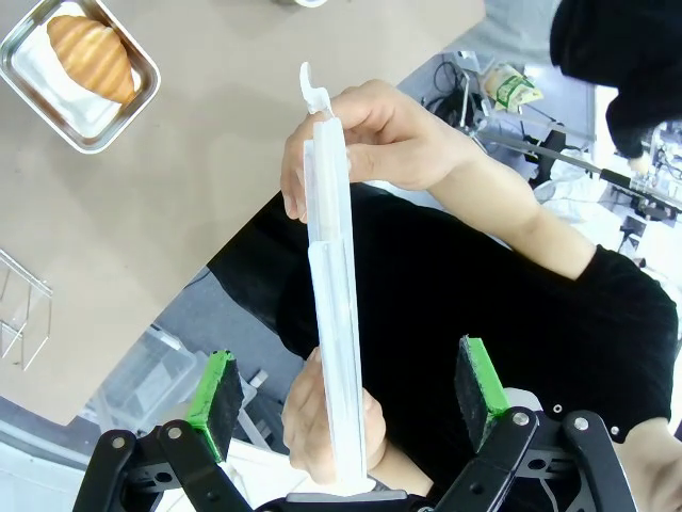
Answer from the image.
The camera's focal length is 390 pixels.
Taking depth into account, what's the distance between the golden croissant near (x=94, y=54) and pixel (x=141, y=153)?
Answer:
Around 0.152 meters, point to point.
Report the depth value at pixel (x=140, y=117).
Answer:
Looks like 0.416 meters.
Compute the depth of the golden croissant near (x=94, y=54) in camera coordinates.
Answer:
That's 0.307 meters.
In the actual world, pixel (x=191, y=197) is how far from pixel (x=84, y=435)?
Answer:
Just about 1.734 meters.
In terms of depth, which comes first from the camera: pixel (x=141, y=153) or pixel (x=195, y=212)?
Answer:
Pixel (x=141, y=153), I think.
